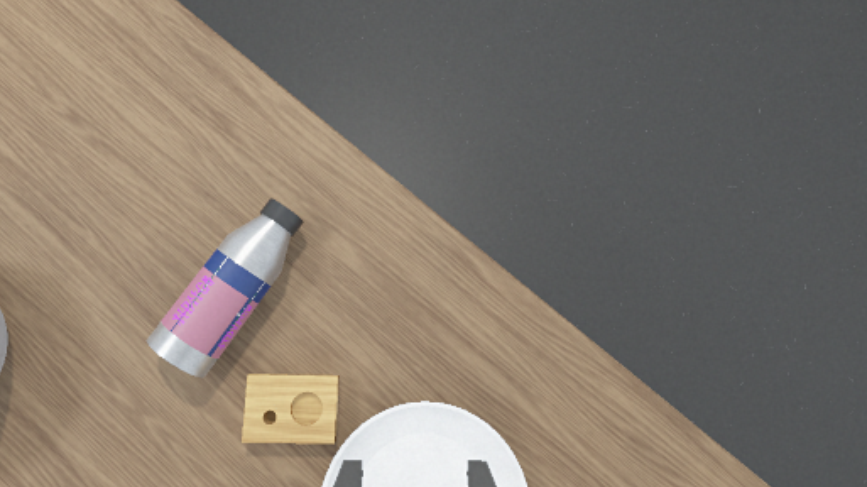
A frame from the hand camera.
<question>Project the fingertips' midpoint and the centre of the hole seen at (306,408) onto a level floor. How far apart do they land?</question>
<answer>approx. 6 cm</answer>
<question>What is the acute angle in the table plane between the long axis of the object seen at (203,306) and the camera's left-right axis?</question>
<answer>approx. 57°</answer>
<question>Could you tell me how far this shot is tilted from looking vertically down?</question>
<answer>approx. 12°</answer>
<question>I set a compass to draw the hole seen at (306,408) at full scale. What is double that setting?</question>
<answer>approx. 2 cm</answer>
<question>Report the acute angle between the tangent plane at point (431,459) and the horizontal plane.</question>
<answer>approx. 0°</answer>
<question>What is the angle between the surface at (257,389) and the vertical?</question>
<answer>approx. 90°</answer>
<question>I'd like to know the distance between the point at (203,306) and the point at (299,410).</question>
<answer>approx. 10 cm</answer>
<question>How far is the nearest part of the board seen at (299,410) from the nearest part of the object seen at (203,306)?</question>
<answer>approx. 2 cm</answer>
